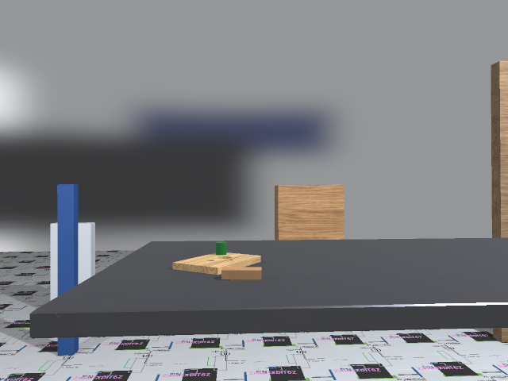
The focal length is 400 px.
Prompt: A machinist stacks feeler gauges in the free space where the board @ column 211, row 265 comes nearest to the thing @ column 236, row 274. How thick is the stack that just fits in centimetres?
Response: 1.6 cm.

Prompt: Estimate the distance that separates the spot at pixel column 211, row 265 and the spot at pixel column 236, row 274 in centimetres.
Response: 7.1 cm.

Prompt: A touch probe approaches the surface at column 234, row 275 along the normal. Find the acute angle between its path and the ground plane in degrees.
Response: 0 degrees.

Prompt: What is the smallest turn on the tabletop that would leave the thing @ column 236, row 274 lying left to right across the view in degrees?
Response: 2 degrees.

